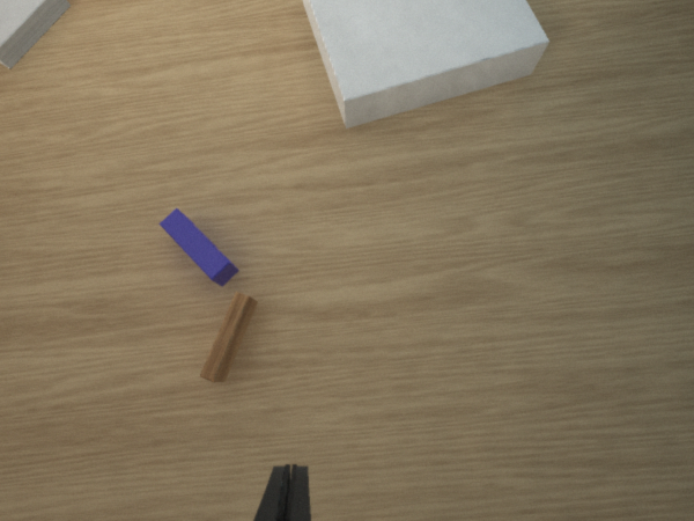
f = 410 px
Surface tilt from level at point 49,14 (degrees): 90
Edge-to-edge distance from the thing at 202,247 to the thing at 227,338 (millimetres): 16
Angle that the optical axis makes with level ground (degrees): 75
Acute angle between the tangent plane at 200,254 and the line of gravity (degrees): 90
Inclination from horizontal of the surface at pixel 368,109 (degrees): 90
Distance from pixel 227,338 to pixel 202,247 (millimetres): 57
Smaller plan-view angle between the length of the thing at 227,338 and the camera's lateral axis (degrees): 71
